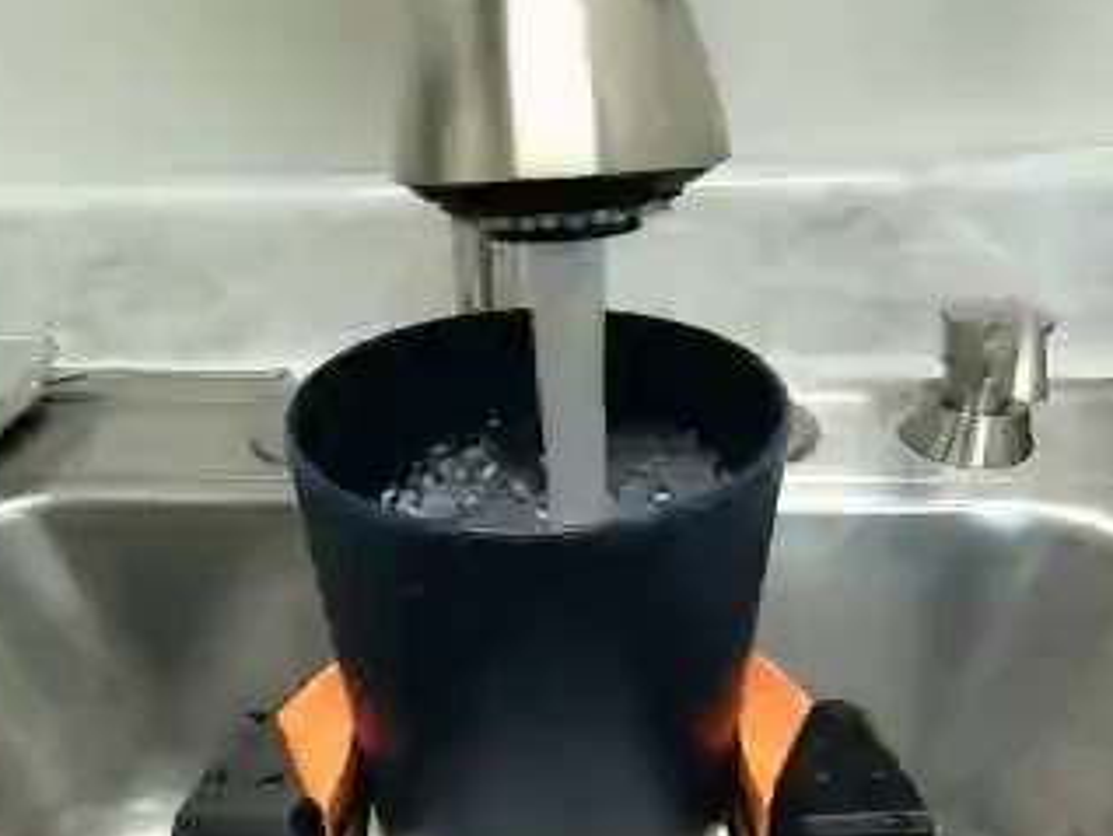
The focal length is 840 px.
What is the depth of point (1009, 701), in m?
0.360
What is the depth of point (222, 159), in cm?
43.6
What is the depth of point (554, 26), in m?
0.119
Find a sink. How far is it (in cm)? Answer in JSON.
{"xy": [1065, 704], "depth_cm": 34.7}
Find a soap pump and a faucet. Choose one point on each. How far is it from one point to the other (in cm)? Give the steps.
Soap pump: at (985, 386), depth ≈ 33.7 cm
Faucet: at (561, 29), depth ≈ 11.8 cm
Offset across the image ≈ 17.7 cm
Depth offset = 33.7 - 11.8 = 21.9 cm
Distance = √(offset across the image² + depth offset²) = √(17.7² + 21.9²) = 28.2 cm
